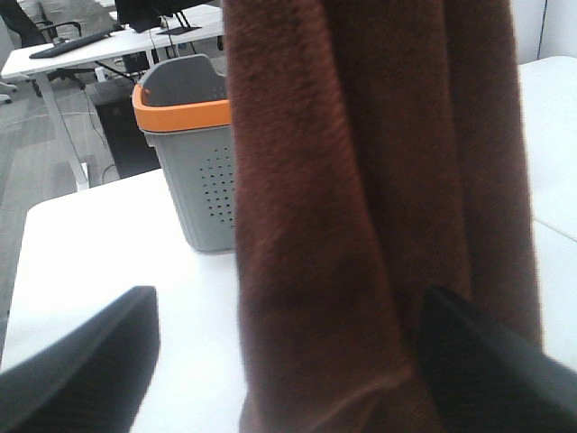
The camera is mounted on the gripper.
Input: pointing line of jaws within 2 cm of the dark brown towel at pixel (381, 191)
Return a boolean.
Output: false
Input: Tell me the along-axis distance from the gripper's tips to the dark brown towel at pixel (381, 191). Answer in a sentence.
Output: The forward distance from the fingertips along the gripper's pointing direction to the dark brown towel at pixel (381, 191) is 0.9 cm.
